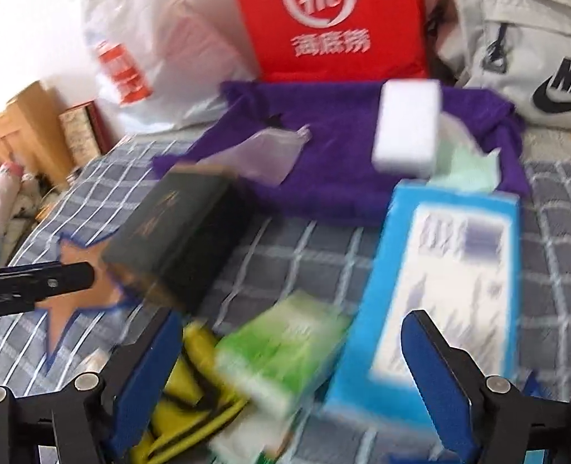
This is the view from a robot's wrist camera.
does point [32, 77] sit closer to the lens than point [91, 207] does
Yes or no? no
How much is the distance from point [91, 207] to point [366, 177]? In centimeters, please. Answer in a sentence. The distance separating point [91, 207] and point [366, 177] is roughly 36.3 centimeters.
distance camera point [393, 371]
In centimeters, please. Answer in a sentence. Point [393, 371] sits 14.8 centimeters from the camera.
Tell me how far it is between point [554, 133] and point [32, 77]. In centimeters, please. Answer in a sentence. In the real scene, point [554, 133] and point [32, 77] are separated by 123.9 centimeters, point to point.
depth check: point [366, 177] vs point [95, 214], which is farther
Answer in a sentence. Between point [366, 177] and point [95, 214], the object deeper in the scene is point [95, 214].
